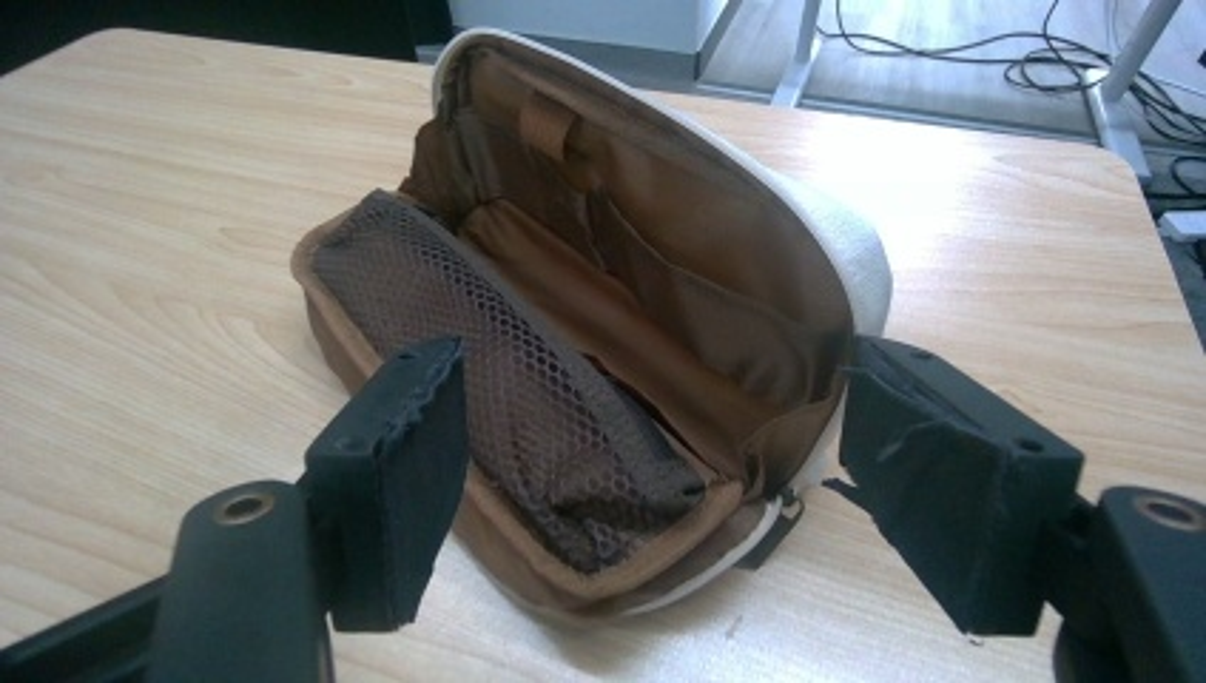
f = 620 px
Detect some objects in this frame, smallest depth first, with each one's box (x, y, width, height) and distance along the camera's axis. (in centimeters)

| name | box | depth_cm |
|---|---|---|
| brown pencil case | [293, 31, 597, 587] | 25.8 |
| black cable | [1143, 191, 63, 28] | 131.9 |

